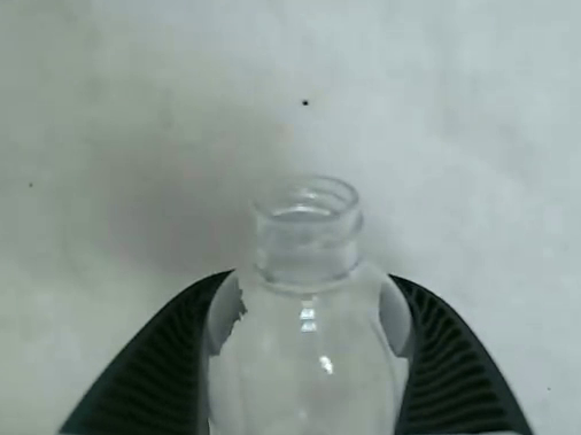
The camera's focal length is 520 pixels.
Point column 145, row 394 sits 92 mm from the camera.
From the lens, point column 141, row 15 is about 107 mm away.
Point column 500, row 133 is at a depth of 110 mm.
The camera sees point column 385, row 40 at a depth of 105 mm.
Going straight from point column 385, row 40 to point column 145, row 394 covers 81 mm.
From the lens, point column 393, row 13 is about 102 mm away.
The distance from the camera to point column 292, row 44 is 107 mm.
